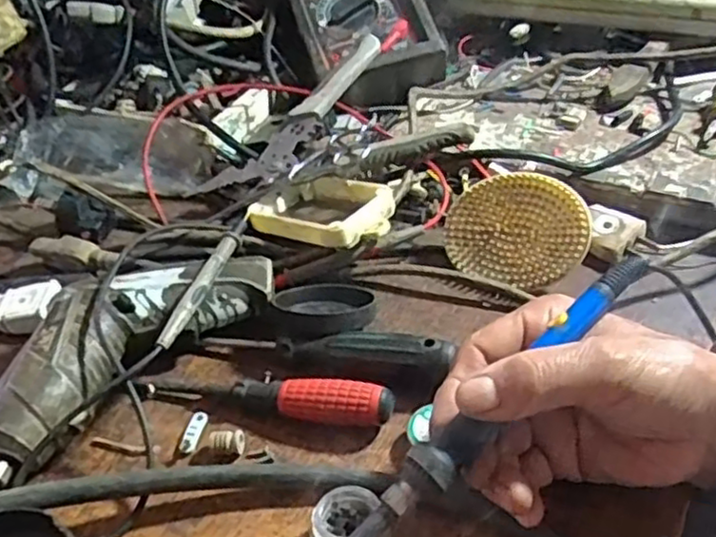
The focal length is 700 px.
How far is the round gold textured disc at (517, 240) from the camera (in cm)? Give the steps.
Endpoints: (444, 230), (592, 230)
Actual size ≈ 9.6 cm
Size in pixels = 592 − 444 = 148 px
Distance = focal length × actual size ÷ size in pixels = 700 × 9.6 ÷ 148 = 45.4 cm
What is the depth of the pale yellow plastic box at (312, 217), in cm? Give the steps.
Endpoints: (248, 207), (390, 227)
Actual size ≈ 9.8 cm
Size in pixels = √((390 − 248)² + (227 − 207)²) = 143 px
Distance = focal length × actual size ÷ size in pixels = 700 × 9.8 ÷ 143 = 48.0 cm
